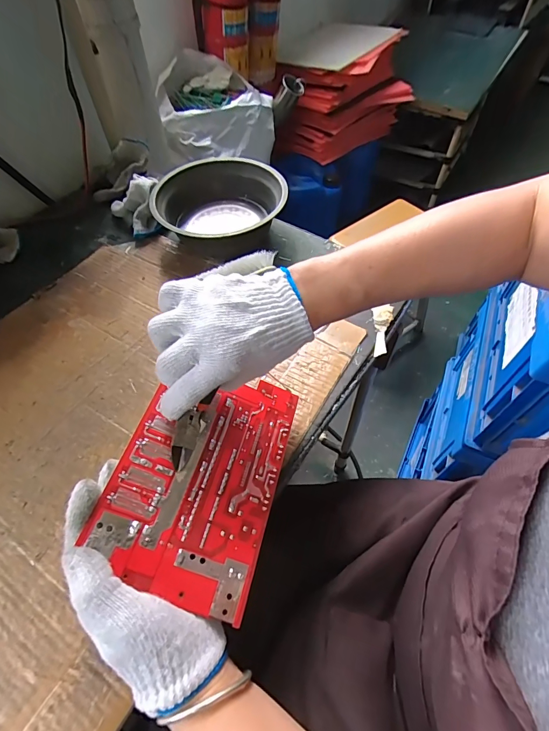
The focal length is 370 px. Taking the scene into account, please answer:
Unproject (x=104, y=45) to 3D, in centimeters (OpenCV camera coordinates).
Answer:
(-30.8, -57.8, 66.7)

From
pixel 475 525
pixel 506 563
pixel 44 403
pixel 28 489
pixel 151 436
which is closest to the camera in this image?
pixel 506 563

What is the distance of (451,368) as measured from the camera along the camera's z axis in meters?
0.926

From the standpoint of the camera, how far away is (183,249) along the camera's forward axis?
54.6 centimetres

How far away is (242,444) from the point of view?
13.08 inches

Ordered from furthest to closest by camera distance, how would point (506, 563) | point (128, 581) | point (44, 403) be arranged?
point (44, 403) > point (128, 581) > point (506, 563)

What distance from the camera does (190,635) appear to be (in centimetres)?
24.7

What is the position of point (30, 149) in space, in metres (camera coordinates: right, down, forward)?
(-0.376, -0.333, 0.569)

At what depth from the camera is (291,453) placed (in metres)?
0.370

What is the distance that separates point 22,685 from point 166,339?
275 millimetres

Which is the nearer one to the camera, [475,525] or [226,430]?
[475,525]

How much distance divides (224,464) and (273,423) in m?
0.063

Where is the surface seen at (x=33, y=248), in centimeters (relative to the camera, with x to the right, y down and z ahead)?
(-36.4, -17.6, 55.7)

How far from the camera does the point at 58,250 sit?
559mm

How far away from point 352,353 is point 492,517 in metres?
0.247

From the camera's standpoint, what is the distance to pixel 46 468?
0.363m

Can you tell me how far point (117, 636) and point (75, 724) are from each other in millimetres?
104

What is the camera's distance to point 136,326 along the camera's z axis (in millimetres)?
465

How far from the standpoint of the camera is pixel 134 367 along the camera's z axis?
0.431 m

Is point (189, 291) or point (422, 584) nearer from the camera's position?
point (189, 291)

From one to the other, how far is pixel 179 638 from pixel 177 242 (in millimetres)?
486

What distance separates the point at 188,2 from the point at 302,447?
113.0 centimetres

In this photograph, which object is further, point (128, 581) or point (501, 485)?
point (128, 581)
